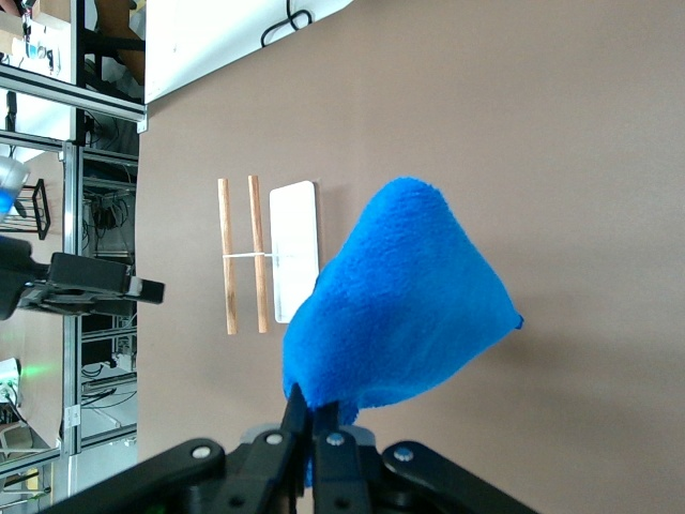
Query: I'd like the distance from the camera to the towel at [397, 305]. (Unit: inches)
Result: The towel at [397, 305] lies at roughly 5.4 inches from the camera.
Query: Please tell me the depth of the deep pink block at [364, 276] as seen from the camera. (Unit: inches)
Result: I can't find the deep pink block in this picture.
Query: Let me know whether the surface at [303, 131] is farther from the camera than 60 inches.
Result: no
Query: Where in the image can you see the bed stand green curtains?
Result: I can't tell, because I don't see any bed stand green curtains.
Query: Which is closer: the surface at [324, 96], the surface at [577, 67]?
Result: Out of the surface at [324, 96] and the surface at [577, 67], closest to the camera is the surface at [577, 67].
